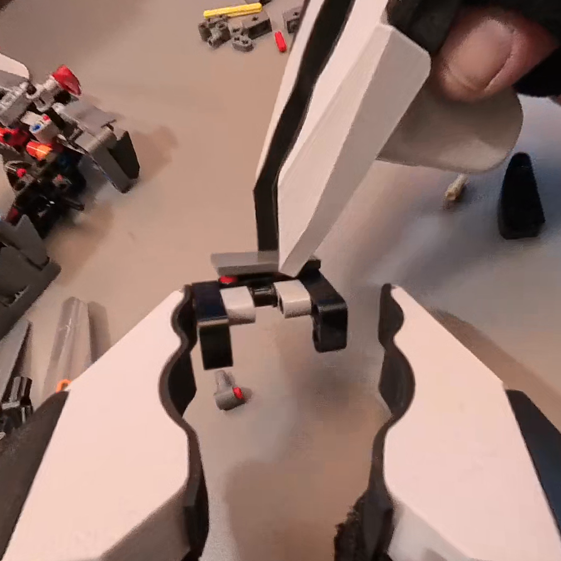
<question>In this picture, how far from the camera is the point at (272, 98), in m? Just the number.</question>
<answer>0.27</answer>
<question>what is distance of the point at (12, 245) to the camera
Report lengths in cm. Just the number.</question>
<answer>21</answer>
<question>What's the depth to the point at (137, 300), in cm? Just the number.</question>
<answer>21</answer>
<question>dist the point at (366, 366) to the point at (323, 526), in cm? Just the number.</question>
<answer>6</answer>
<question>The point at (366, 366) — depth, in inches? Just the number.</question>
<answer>7</answer>
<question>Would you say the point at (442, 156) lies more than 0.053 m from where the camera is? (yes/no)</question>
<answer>yes</answer>
